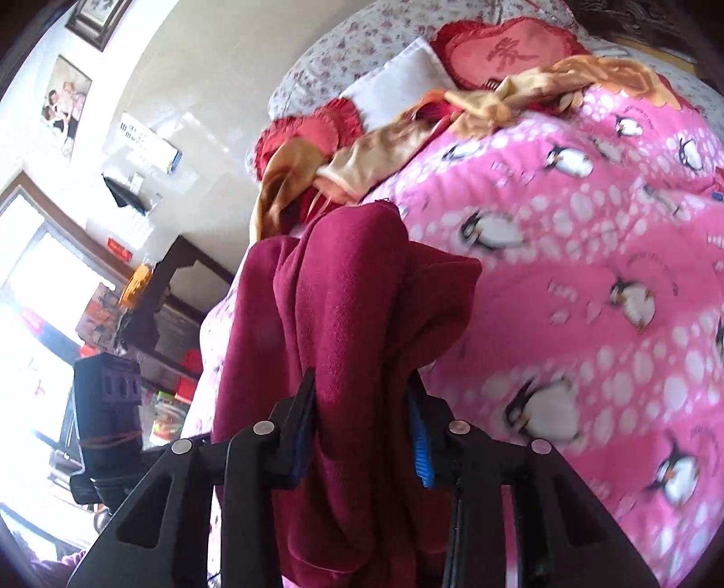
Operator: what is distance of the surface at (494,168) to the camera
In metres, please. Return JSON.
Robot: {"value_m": 0.222}
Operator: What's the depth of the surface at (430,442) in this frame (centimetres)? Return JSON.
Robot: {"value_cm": 7.3}
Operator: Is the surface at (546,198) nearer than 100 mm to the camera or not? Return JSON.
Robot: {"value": false}
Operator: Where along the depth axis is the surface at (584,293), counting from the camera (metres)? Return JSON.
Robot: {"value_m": 0.149}
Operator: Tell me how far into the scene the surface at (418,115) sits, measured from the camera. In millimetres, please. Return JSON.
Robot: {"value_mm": 368}
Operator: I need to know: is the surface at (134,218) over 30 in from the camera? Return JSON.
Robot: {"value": true}
